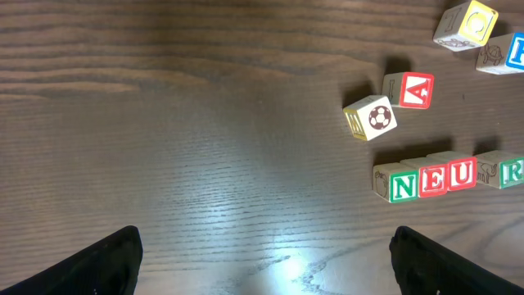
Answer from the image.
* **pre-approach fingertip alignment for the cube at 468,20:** 0.177 m right and 0.071 m up
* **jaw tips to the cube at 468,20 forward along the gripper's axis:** 0.181 m
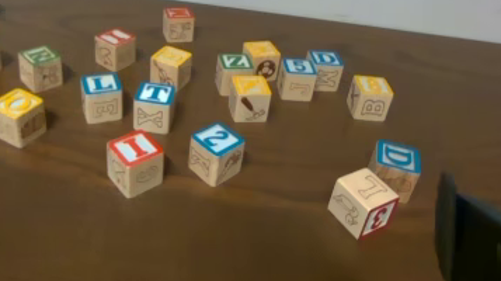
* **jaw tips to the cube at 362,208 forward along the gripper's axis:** 0.160 m
